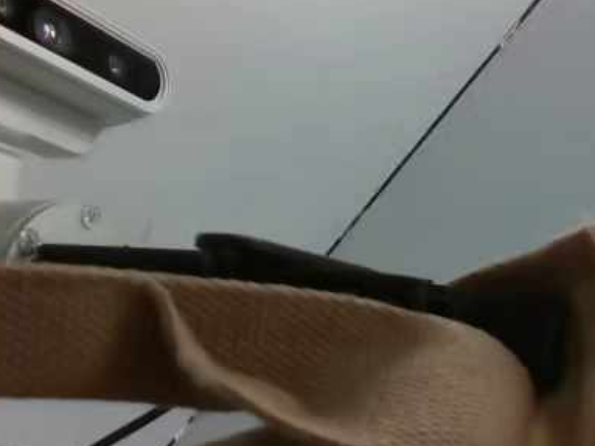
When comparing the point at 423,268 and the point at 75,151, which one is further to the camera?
the point at 423,268

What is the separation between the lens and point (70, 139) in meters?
0.350

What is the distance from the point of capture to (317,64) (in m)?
0.957

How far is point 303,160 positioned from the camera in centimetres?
96.1

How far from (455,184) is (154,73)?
26.03 inches

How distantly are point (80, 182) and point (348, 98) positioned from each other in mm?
306

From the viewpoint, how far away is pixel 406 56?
102.6cm

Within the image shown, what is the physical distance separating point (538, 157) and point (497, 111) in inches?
4.69

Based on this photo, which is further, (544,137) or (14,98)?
(544,137)

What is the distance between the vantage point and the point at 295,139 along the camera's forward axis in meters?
0.952

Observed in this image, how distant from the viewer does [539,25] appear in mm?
1120

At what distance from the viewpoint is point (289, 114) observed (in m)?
0.945

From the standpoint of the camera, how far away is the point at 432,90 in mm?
1051

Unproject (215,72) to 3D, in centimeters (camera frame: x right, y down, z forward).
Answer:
(-7.6, -14.1, 88.6)

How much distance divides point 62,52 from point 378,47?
2.342ft

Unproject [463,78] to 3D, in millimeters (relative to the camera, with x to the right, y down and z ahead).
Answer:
(191, -166, 1079)

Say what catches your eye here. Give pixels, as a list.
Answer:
- strap (222, 337)
